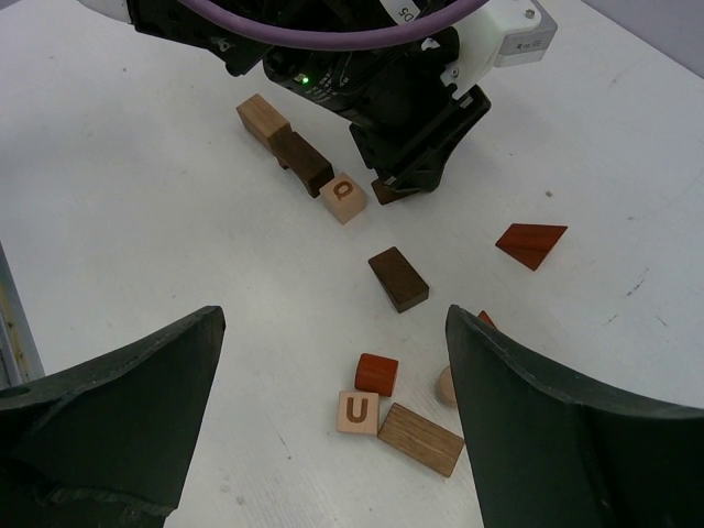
What width must the gripper clear to close on the letter cube at pixel (x=344, y=198) (cm)?
3.5 centimetres.
Can you estimate how wide the dark brown block at pixel (x=398, y=278) actually is (cm)?
3.1 centimetres.
How much length does the tan plank have (cm)?
5.9 centimetres.
Teleop here, how wide is the red cube at pixel (x=376, y=374) so I can set the jaws (cm)?
3.1 centimetres.
Before I do anything, I need to know how wide the tan plank is. [cm]
2.9 centimetres.
dist the dark brown block at pixel (x=398, y=278) to the tan plank at pixel (x=421, y=438) (cm)?
13.0 centimetres.
What's the depth to the tan block at pixel (x=262, y=116) (cm)?
44.7 centimetres.
